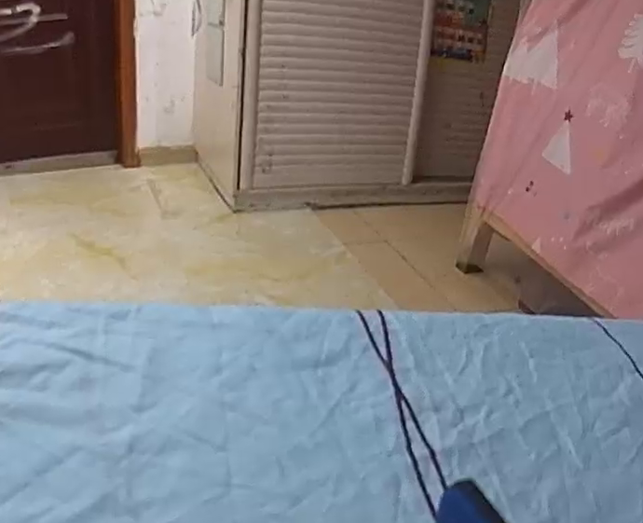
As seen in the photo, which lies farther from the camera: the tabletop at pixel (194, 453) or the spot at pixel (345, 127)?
The spot at pixel (345, 127).
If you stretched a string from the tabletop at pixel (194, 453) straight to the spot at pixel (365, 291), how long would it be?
162.2cm.
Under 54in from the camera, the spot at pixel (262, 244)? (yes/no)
No.
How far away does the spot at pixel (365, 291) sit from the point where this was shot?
182.1cm.
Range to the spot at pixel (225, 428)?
22.5cm.
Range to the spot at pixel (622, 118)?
140.1cm.
